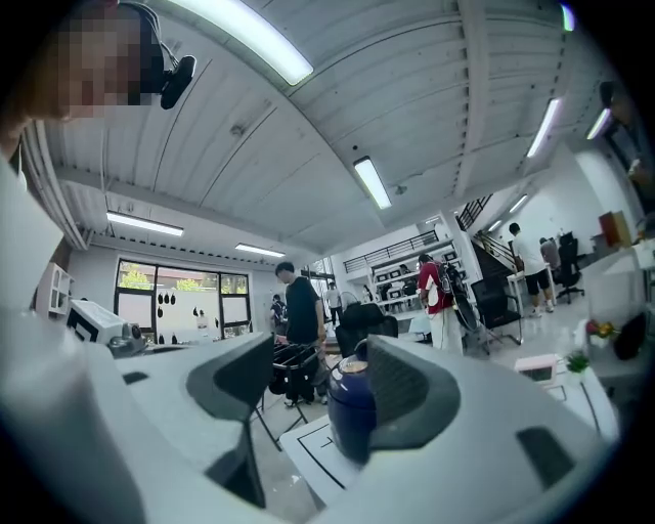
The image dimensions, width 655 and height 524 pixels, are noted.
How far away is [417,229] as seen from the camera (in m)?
7.07

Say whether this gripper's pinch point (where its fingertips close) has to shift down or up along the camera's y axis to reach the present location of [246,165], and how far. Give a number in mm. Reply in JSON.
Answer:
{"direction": "up", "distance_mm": 1185}

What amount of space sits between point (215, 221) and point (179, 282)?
2188 mm

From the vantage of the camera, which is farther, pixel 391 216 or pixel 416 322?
pixel 391 216

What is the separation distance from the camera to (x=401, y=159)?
1.80m

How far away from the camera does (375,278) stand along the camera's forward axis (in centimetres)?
328.9

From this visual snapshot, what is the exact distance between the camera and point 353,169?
194.0 cm

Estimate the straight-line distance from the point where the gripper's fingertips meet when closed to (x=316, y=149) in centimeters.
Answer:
197.4

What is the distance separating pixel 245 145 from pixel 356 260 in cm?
618.0

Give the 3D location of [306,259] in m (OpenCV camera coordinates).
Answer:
(-0.407, -0.049, 4.750)

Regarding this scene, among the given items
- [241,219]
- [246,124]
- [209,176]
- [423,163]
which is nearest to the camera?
[246,124]

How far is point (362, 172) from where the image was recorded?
1577mm

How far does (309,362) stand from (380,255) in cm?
701.2

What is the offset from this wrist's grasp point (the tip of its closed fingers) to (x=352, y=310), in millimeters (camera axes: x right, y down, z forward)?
(277, 355, 1116)

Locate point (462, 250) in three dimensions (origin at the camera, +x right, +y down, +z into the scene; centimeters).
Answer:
(287.4, -21.9, 247.0)

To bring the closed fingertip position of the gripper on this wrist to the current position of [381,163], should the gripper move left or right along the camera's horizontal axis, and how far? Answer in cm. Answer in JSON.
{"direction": "right", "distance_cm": 86.4}

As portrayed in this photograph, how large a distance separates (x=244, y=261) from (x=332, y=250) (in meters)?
2.64

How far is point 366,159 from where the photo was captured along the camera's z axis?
1408 mm

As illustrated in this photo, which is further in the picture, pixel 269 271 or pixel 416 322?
pixel 269 271

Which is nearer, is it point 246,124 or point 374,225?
point 246,124

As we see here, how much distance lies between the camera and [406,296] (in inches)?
111.07

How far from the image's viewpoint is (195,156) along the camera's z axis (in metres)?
1.22

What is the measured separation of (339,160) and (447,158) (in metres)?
1.88

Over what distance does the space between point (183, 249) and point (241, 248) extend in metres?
1.64

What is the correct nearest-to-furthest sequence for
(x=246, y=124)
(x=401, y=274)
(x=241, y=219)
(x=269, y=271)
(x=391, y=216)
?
1. (x=246, y=124)
2. (x=241, y=219)
3. (x=401, y=274)
4. (x=391, y=216)
5. (x=269, y=271)

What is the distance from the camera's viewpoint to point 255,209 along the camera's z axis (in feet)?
7.71

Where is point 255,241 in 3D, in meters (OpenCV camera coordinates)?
(-1.448, -0.452, 3.326)
